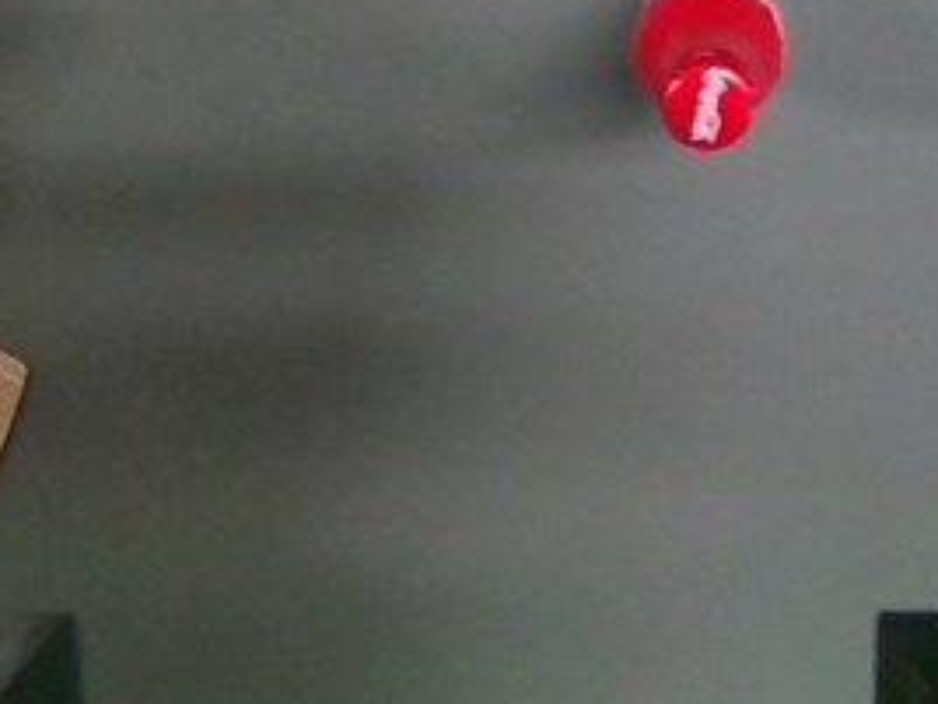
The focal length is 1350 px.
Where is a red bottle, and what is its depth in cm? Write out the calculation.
Pixel: (708, 36)
Edge pixels: (639, 66), (779, 20)
Span in the image = √((779 - 639)² + (66 - 20)²) = 147 px
Actual span ≈ 4.9 cm
Distance from the camera = focal length × actual span / span in the image = 1350 × 4.9 / 147 = 45.0 cm
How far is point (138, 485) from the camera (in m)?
0.673
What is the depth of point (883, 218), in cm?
59.3
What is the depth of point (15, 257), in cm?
64.1
